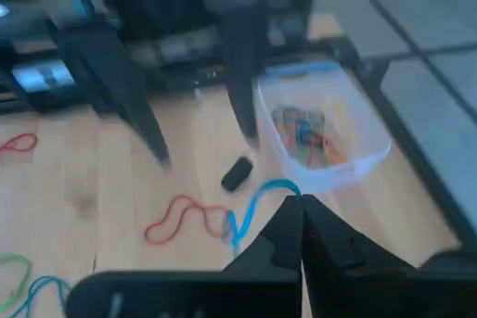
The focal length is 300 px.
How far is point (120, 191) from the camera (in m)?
0.428
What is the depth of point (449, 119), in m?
1.734
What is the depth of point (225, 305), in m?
0.034
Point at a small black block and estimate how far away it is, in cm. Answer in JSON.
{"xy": [238, 173], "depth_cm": 43.6}
